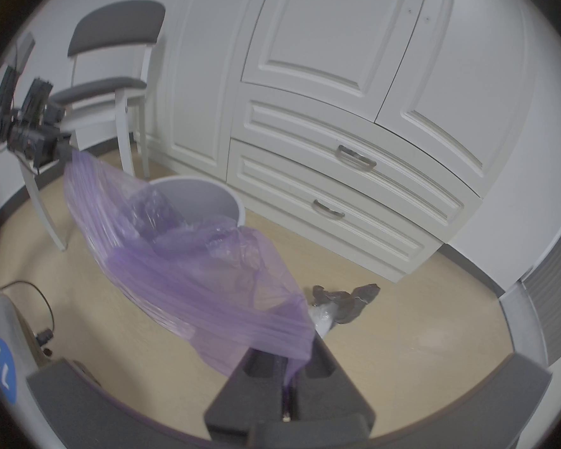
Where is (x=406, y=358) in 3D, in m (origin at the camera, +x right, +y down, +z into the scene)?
(0.397, 0.420, 0.336)

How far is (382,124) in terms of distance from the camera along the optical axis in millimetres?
327

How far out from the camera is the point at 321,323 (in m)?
0.336

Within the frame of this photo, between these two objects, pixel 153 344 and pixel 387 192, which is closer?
pixel 153 344

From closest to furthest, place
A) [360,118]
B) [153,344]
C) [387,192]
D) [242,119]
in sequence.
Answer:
[153,344] → [360,118] → [387,192] → [242,119]

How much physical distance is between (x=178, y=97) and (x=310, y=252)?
812mm

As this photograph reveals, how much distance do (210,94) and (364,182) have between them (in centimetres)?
58.0

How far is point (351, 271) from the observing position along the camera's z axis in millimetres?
568

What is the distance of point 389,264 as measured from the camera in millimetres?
527

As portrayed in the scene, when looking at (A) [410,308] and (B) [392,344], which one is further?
(A) [410,308]

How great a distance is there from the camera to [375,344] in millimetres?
367

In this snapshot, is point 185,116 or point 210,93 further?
point 185,116

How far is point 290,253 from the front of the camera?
562mm

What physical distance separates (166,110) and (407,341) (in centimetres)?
130.5

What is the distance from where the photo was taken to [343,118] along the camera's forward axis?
1.170 ft

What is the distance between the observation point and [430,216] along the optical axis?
373mm

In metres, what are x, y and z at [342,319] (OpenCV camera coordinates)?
(0.129, 0.200, 0.300)

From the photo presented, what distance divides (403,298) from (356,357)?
346 mm

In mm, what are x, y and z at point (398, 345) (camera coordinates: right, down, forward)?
(375, 383, 370)

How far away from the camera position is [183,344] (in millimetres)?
276

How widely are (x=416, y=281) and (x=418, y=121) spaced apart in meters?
0.689

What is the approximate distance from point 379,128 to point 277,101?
0.922ft

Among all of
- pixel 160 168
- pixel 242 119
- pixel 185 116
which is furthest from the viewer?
pixel 160 168
